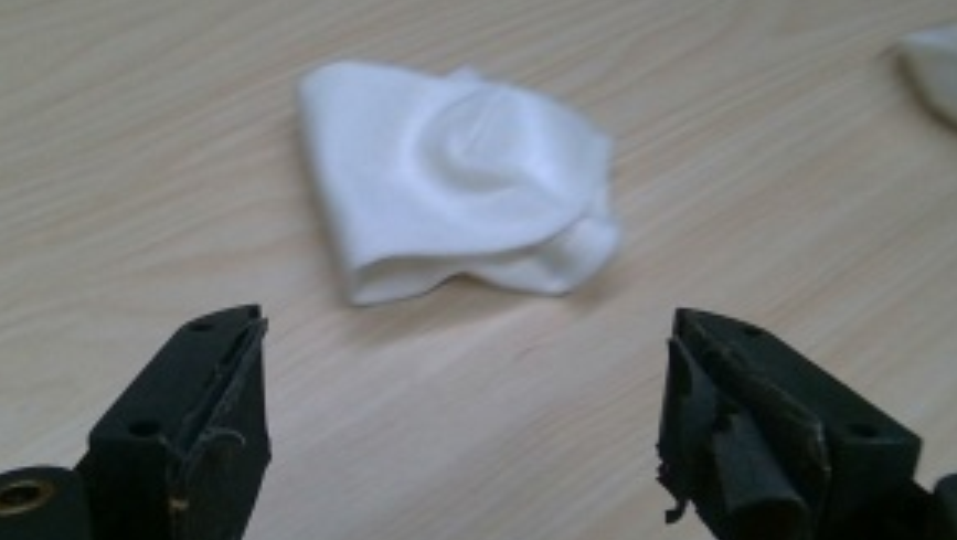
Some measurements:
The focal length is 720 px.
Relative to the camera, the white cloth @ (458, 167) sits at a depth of 19.5 cm.
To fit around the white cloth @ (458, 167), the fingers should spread 8.2 cm.
